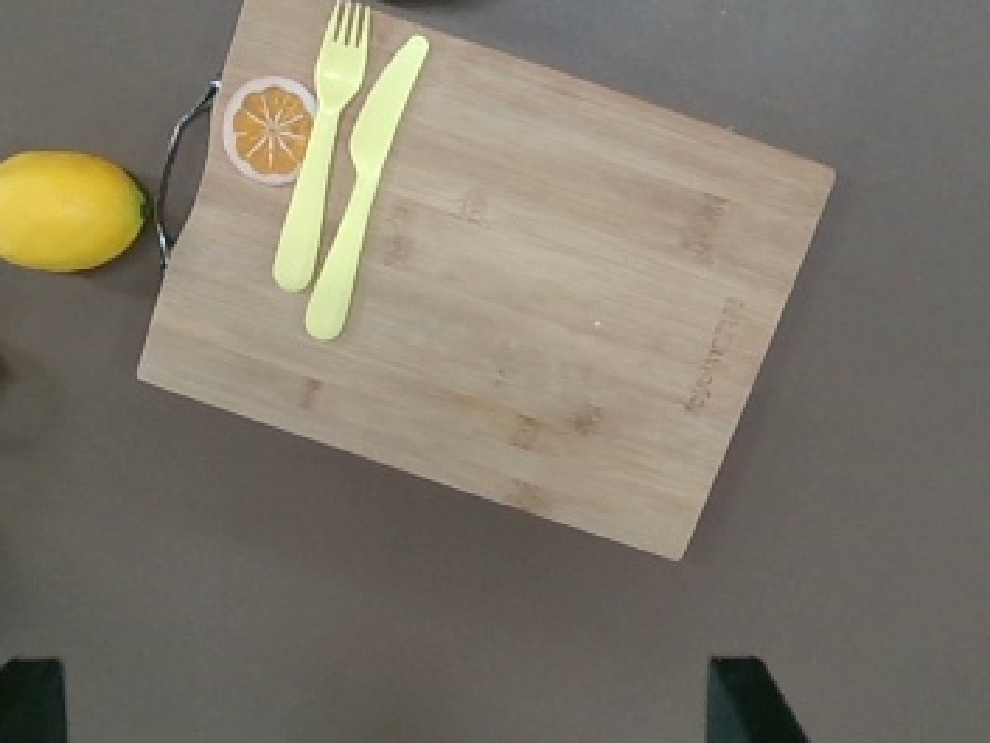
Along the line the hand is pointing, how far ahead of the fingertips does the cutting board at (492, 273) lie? ~0.437 m.
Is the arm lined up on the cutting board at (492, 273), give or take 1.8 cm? No.
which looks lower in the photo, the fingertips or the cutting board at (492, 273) The fingertips.
